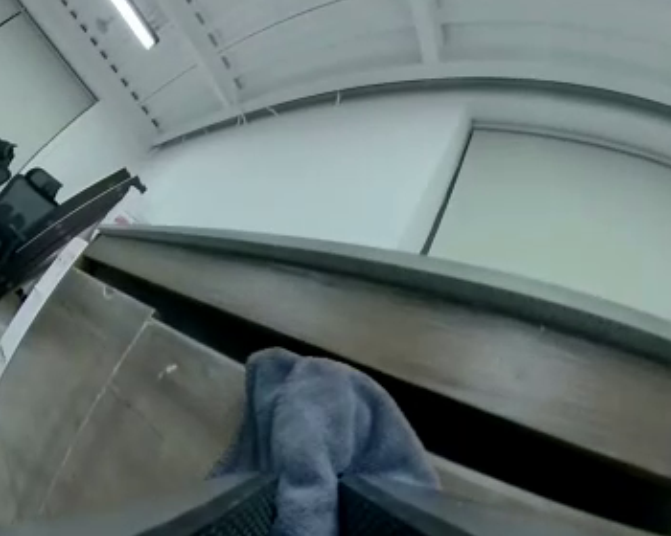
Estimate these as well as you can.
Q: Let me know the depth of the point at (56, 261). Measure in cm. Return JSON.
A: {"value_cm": 126.4}
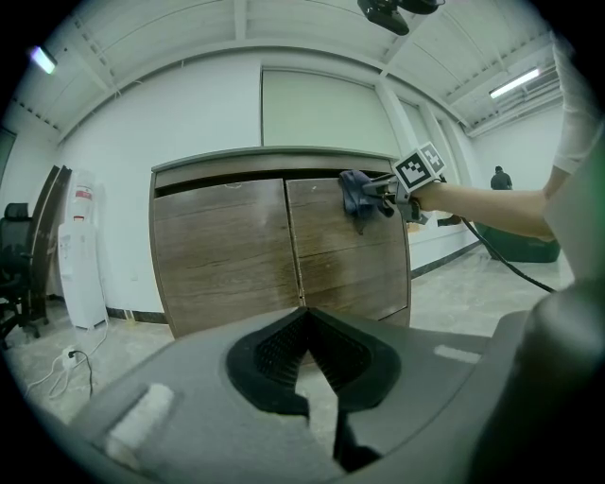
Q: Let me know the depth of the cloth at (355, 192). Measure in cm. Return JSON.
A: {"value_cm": 36.3}
